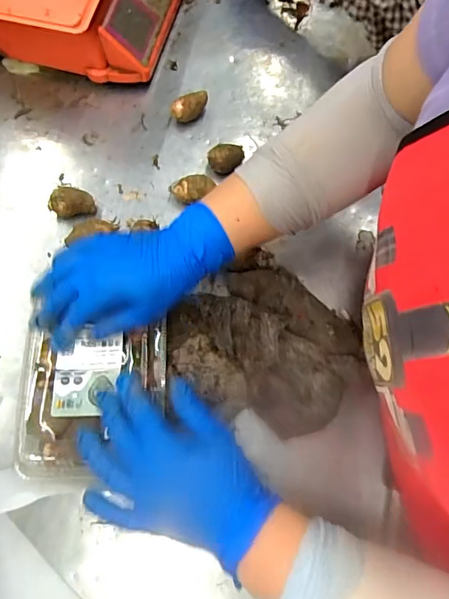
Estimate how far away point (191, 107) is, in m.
0.584
